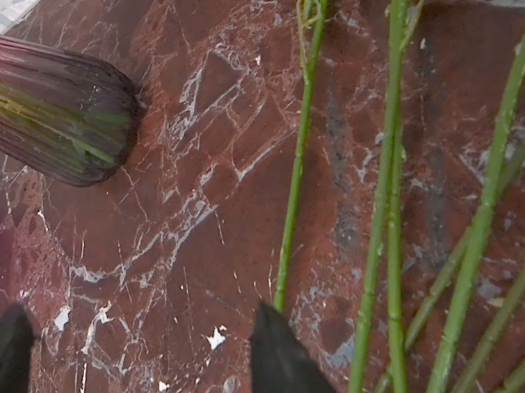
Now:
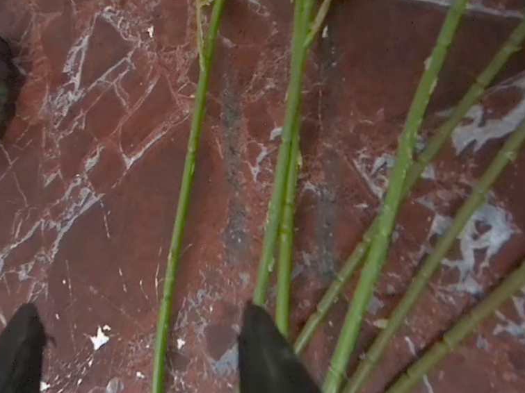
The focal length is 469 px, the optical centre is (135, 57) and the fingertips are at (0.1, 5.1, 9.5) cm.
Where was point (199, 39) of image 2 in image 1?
[303, 60]
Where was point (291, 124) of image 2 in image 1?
[392, 120]
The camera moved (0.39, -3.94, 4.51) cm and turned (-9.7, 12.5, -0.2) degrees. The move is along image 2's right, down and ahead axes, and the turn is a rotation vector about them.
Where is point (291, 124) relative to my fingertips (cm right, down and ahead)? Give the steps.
In image 1: (392, 120)
Lens distortion: small
With the camera's turn undone = (392, 120) rotated by (9.7, -12.5, 0.2) degrees = (270, 39)
Disparity in y = 39 - 124 = -85 px
Pixels from centre = 39 - 57 = -18 px
Depth = (focal length · move down - pixels from centre · move ahead) / disparity = (469 · (-3.94) - (-18) · 4.51) / (-85) = (-1847.86 - (-81.18)) / (-85) = -1766.68 / (-85) = 20.8 cm
Right of the camera ≈ 6.9 cm
Down from the camera ≈ 2.8 cm
Offset = (right, down, depth) - fingertips = (6.9, 2.8, 20.8) - (0.1, 5.1, 9.5) = (6.8, -2.3, 11.3) cm
Would closing now pinch that exact spot? no
